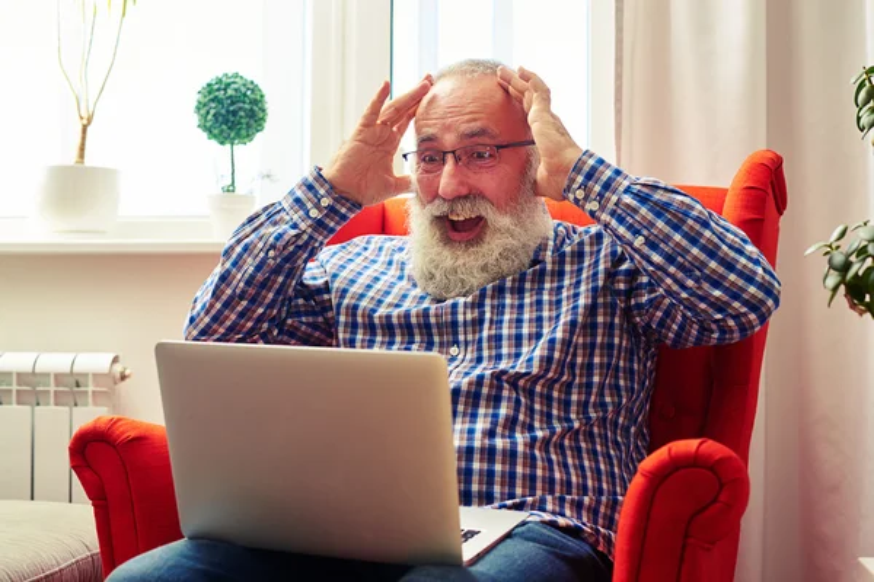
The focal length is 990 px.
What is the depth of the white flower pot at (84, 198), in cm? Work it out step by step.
Edge pixels: (39, 197), (119, 197)
Real size ≈ 19.2 cm
Size in pixels = 119 − 39 = 80 px
Depth = focal length × real size ÷ size in pixels = 990 × 19.2 ÷ 80 = 237.6 cm
